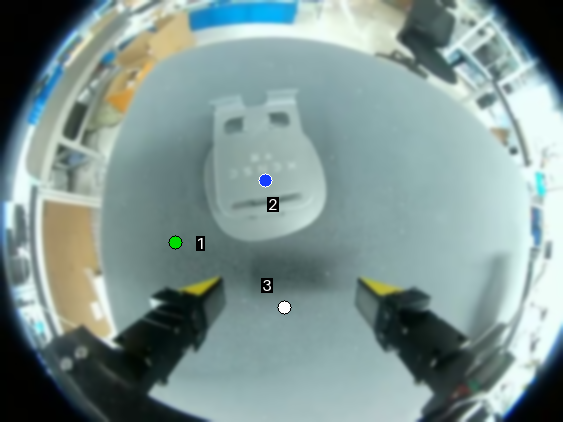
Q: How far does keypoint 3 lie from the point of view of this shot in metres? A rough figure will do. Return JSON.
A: {"estimate_m": 0.13}
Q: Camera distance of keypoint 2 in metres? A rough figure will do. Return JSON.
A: {"estimate_m": 0.11}
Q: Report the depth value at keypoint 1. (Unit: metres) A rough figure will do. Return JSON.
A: {"estimate_m": 0.12}
